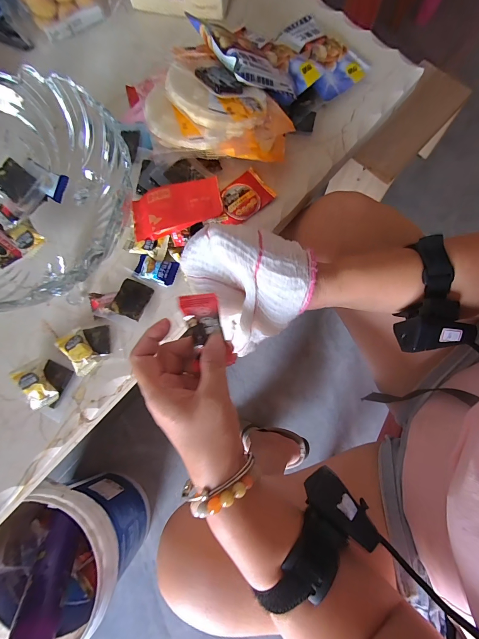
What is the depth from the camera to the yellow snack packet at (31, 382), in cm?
30.8
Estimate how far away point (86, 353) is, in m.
0.31
